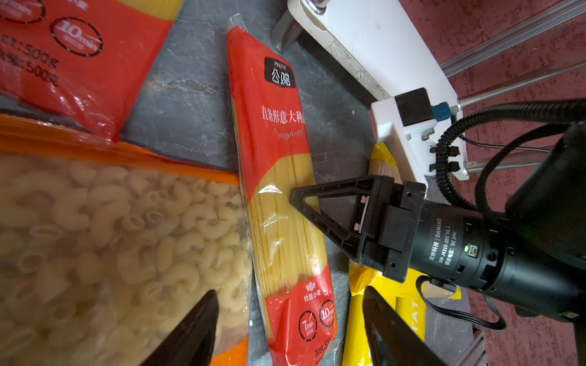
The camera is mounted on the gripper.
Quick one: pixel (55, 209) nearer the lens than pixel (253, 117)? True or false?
true

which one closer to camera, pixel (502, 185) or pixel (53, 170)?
pixel (53, 170)

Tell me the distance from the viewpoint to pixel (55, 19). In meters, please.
0.112 m

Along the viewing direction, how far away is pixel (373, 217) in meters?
0.152 m

